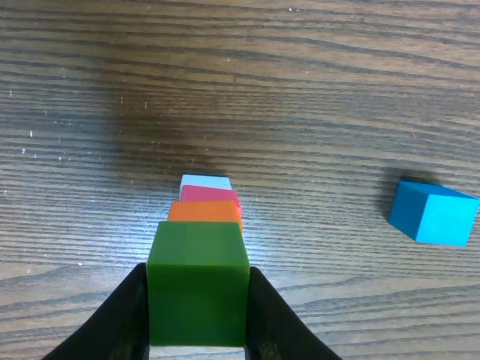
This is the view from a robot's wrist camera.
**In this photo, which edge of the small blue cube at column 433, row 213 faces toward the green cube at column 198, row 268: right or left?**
left

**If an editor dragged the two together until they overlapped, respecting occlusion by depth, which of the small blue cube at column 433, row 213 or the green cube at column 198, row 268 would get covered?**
the small blue cube

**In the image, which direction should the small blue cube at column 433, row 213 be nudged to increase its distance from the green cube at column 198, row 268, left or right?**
right

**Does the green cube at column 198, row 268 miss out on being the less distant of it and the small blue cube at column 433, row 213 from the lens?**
no

